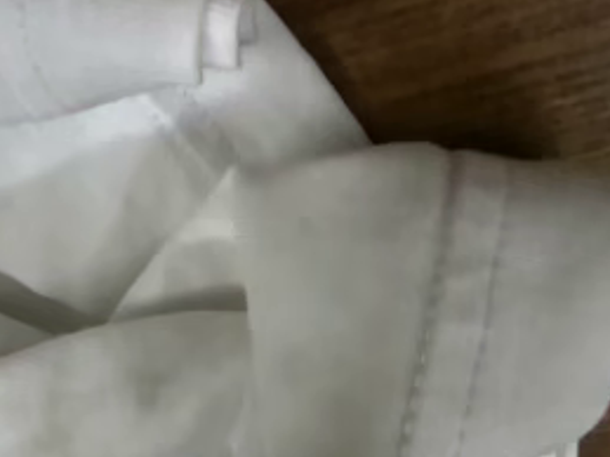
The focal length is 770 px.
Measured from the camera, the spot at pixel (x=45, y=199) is 4.9 inches away.
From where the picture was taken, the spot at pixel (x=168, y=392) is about 5.0 inches away.
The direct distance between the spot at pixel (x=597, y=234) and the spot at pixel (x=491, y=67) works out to 1.4 inches.
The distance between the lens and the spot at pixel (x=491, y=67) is 4.6 inches.
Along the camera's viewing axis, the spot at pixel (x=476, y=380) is 3.5 inches out.
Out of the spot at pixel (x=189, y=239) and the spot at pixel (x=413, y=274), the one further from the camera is the spot at pixel (x=189, y=239).
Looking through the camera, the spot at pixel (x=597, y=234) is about 3.6 inches away.
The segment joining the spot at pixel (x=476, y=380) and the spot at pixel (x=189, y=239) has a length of 2.1 inches.
